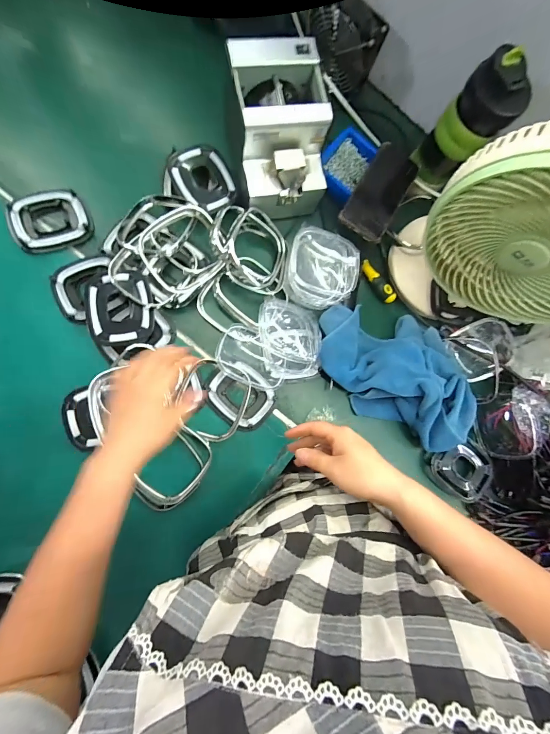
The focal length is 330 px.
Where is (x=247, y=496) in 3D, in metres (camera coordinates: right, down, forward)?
(-0.045, 0.210, 0.533)

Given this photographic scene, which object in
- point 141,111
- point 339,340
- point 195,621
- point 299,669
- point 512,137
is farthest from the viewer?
point 141,111

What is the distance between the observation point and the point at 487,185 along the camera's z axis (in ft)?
1.078

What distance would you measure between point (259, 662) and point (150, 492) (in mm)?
339

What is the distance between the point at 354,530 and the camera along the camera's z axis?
0.377 metres

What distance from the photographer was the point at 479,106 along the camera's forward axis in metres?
0.456

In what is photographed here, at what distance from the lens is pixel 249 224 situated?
1.756 ft

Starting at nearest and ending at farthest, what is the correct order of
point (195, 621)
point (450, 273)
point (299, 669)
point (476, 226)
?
point (299, 669)
point (195, 621)
point (476, 226)
point (450, 273)

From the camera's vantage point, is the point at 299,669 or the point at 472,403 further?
the point at 472,403

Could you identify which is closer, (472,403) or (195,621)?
(195,621)

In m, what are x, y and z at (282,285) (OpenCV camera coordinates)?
(0.012, -0.134, 0.542)

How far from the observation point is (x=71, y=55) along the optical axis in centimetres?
67.1

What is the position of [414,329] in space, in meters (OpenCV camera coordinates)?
(0.240, -0.064, 0.564)

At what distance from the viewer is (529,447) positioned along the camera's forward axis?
0.535m

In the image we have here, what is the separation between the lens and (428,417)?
21.07 inches

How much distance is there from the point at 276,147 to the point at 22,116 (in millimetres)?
546

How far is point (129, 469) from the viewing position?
1.188ft

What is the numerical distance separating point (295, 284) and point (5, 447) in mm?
529

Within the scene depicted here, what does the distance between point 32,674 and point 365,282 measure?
63.3 cm

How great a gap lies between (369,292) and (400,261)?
74 mm

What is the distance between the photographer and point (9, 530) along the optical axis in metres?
0.519

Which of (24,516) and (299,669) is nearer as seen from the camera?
(299,669)

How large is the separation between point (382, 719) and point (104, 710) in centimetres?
14.8
